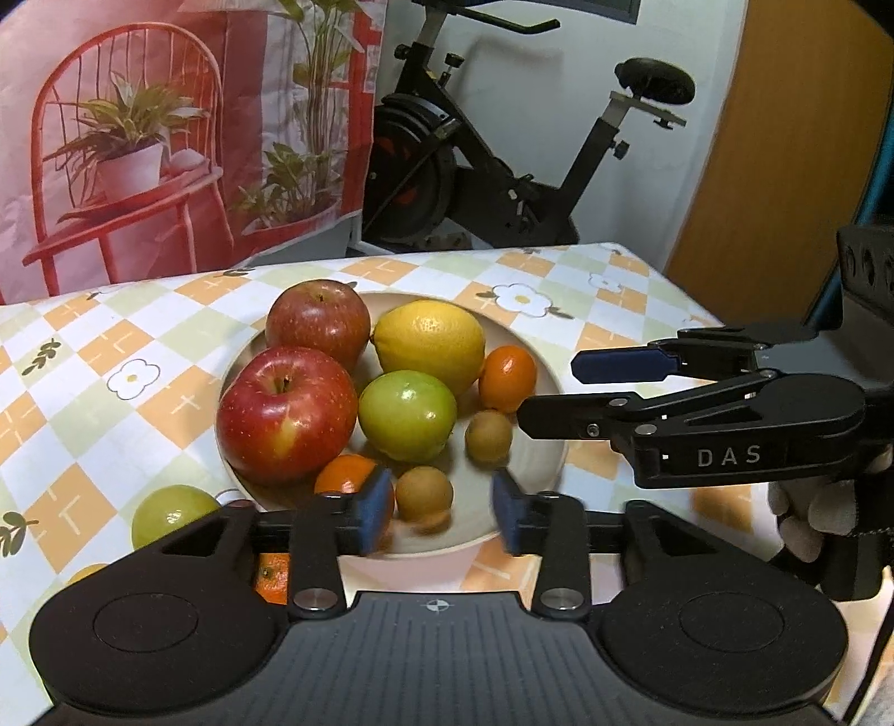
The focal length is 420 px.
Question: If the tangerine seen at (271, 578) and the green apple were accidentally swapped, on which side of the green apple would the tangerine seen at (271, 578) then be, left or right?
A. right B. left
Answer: A

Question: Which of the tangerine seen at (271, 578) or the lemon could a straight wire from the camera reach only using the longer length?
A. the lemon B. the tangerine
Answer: A

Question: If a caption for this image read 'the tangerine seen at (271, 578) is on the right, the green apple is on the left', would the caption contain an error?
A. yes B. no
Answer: A

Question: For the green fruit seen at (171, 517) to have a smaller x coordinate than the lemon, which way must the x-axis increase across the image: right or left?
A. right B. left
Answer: A

